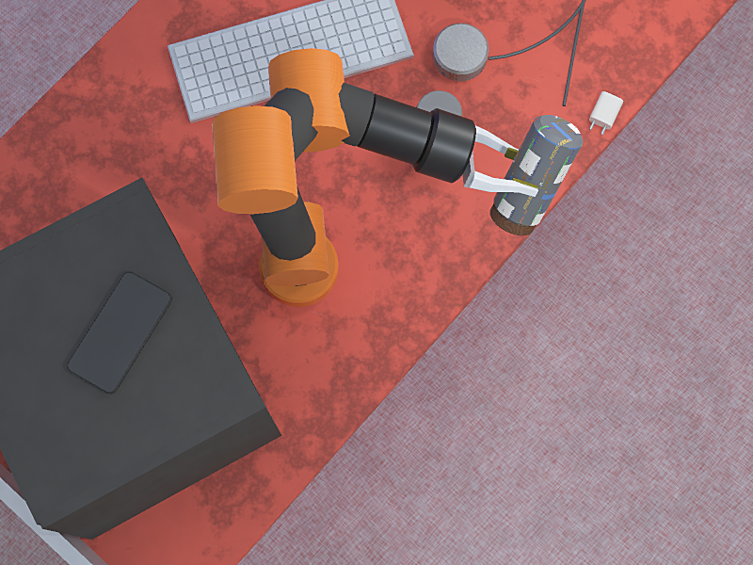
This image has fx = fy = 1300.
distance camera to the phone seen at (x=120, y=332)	162 centimeters
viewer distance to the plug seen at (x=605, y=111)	198 centimeters
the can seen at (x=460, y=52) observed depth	199 centimeters
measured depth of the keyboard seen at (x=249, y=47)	201 centimeters
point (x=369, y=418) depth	269 centimeters
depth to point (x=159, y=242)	165 centimeters
